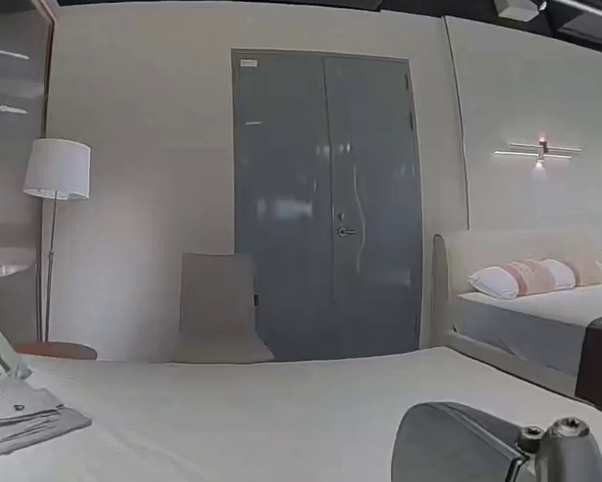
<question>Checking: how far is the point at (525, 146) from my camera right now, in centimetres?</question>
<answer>Roughly 355 cm from the viewpoint.</answer>
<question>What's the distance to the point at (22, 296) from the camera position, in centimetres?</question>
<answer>224 cm or so.</answer>
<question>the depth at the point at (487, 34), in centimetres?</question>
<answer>I'd estimate 349 cm.</answer>
